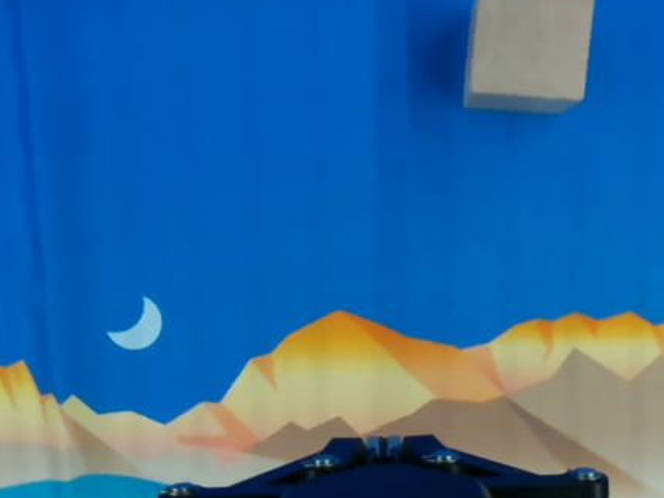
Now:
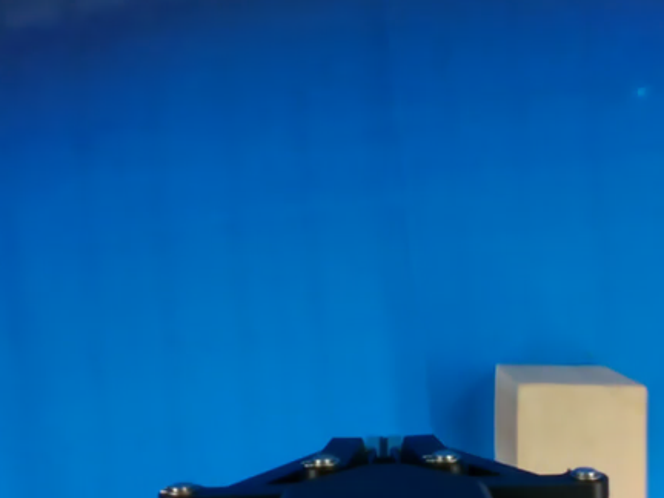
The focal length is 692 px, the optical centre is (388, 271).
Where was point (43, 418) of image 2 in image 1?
[67, 34]
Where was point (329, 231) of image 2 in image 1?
out of view
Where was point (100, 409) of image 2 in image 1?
[116, 29]
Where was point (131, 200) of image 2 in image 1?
out of view
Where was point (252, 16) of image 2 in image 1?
out of view
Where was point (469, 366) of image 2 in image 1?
[446, 10]
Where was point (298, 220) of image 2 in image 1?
out of view
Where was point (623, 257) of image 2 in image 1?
out of view
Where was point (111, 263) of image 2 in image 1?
out of view
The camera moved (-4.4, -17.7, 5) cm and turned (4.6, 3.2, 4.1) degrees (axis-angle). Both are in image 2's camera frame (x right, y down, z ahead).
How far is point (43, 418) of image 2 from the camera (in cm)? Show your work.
Same point in image 1: (67, 34)
Lens distortion: small
Without the rotation = (67, 34) rotated by (-4.6, -3.2, -4.1) degrees = (12, 114)
Parallax in y = 114 - 418 = -304 px
Pixels from centre = 114 - 271 = -157 px
Depth = (focal length × move down - pixels from centre × move ahead) / parallax = (692 × (-17.7) - (-157) × 5) / (-304) = (-12248.4 - (-785)) / (-304) = -11463.4 / (-304) = 37.7 cm
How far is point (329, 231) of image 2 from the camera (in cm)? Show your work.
Same point in image 1: out of view, so can't triangulate
Depth by eye ≈ 38.1 cm
